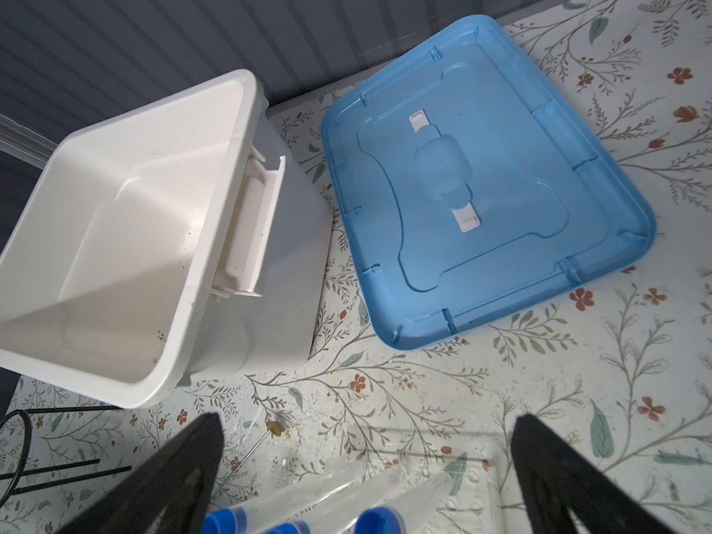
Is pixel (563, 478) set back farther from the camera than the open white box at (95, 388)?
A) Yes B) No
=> B
